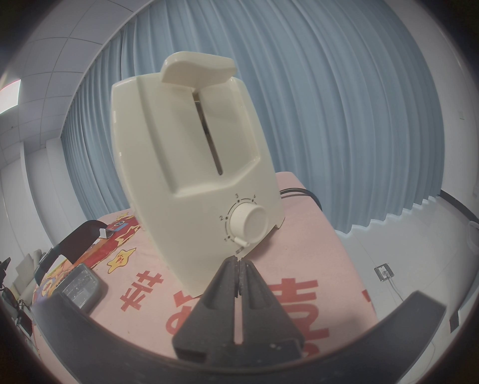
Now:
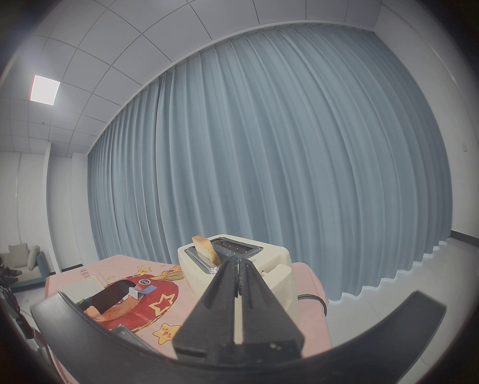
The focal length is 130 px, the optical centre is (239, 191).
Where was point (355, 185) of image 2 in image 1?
[342, 111]
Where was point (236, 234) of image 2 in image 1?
hidden
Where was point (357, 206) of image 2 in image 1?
[345, 134]
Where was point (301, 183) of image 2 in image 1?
[283, 107]
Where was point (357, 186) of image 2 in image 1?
[345, 113]
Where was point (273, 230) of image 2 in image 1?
hidden
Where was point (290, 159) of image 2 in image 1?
[269, 83]
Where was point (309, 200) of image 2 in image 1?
[293, 125]
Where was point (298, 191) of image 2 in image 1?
[280, 116]
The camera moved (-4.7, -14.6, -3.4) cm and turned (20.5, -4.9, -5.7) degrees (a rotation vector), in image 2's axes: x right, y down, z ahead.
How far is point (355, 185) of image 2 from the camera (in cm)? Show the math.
In image 1: (342, 111)
Lens distortion: too large to triangulate
Depth by eye ≈ 64.8 cm
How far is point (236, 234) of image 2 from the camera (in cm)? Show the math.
In image 1: hidden, so can't triangulate
Depth by eye ≈ 90.5 cm
